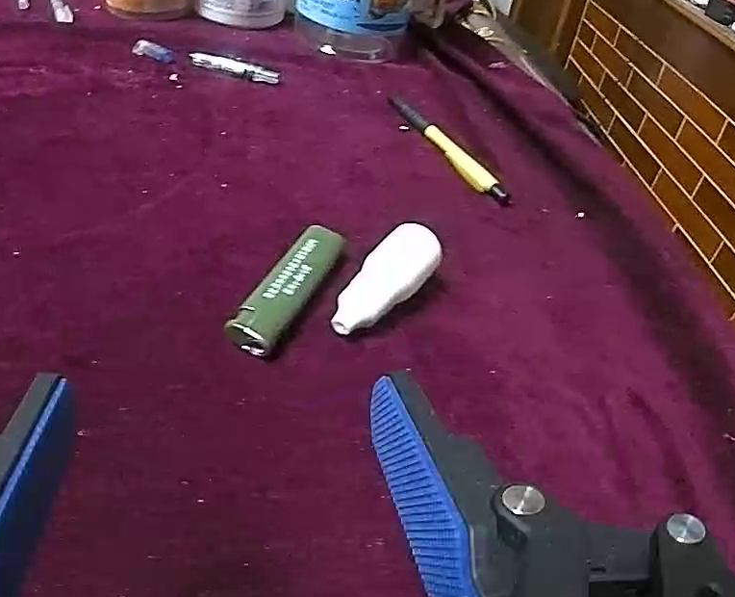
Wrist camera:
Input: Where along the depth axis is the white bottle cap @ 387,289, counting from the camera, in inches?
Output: 10.0 in
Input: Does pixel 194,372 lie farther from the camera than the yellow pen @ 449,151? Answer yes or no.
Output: no
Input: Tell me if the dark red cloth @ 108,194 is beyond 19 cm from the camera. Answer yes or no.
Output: yes
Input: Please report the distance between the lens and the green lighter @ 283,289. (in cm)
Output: 24.5 cm
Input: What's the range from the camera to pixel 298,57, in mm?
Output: 436 mm
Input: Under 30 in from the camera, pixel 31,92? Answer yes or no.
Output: yes
